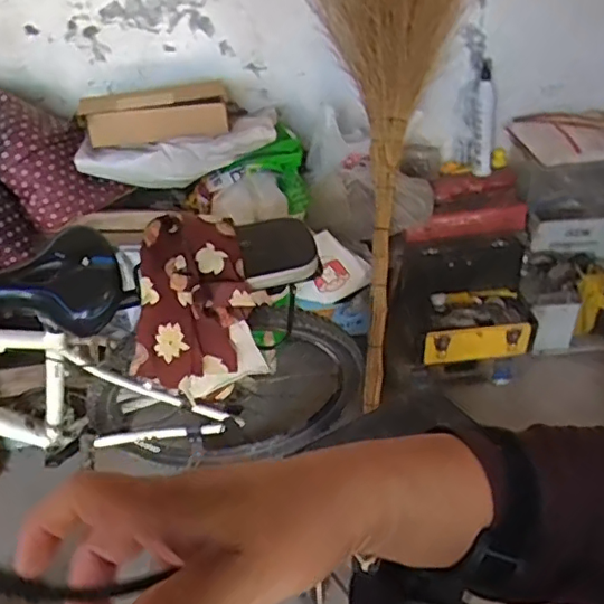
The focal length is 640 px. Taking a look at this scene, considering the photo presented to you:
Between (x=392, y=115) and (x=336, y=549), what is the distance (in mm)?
1739

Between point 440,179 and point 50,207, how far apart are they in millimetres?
1201

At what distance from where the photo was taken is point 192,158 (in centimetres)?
166.8

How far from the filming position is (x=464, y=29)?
2.006 metres

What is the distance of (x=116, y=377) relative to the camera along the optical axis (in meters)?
1.300

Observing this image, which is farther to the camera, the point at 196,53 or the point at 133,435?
the point at 196,53

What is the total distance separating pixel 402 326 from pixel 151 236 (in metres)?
0.913

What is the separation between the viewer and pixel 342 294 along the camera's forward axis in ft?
6.177

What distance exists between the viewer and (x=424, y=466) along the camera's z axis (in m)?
0.274

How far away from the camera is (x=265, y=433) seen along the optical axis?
1685mm

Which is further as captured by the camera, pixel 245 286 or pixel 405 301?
pixel 405 301

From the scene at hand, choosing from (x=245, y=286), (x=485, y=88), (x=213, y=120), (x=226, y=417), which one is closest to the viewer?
(x=245, y=286)

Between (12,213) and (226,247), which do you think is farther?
(12,213)

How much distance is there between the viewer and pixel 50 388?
1349 mm

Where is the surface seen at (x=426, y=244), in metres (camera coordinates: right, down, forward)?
(0.379, -0.175, 1.954)

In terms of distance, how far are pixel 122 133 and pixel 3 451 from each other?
939mm

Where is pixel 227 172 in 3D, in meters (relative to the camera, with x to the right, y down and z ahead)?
(-0.203, -0.352, 1.751)

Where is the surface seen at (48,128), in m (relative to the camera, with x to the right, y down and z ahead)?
(-0.649, -0.446, 1.647)

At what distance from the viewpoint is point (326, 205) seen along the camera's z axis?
6.458 feet

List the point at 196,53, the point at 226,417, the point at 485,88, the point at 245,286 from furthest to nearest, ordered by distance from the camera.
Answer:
the point at 485,88
the point at 196,53
the point at 226,417
the point at 245,286

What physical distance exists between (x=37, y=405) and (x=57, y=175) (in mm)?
560

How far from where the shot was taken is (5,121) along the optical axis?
61.73 inches

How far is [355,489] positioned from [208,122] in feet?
4.970
